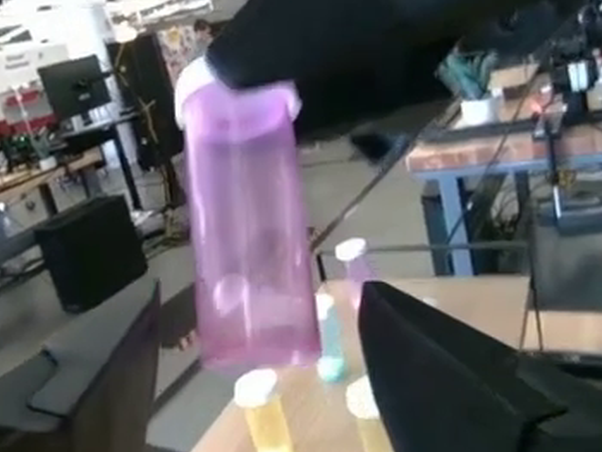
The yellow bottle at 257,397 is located 25.0 cm from the end effector's fingertips.
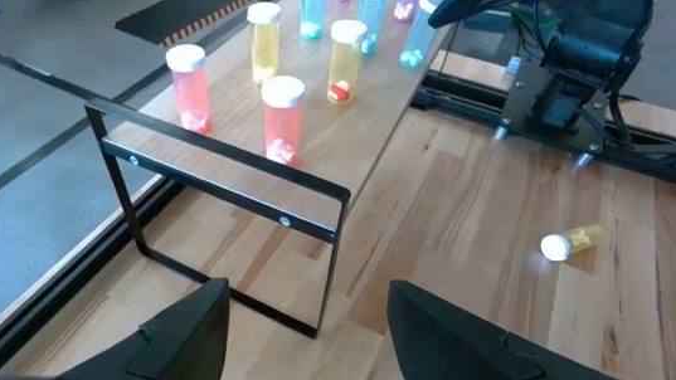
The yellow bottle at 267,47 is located 29.7 cm from the end effector's fingertips.
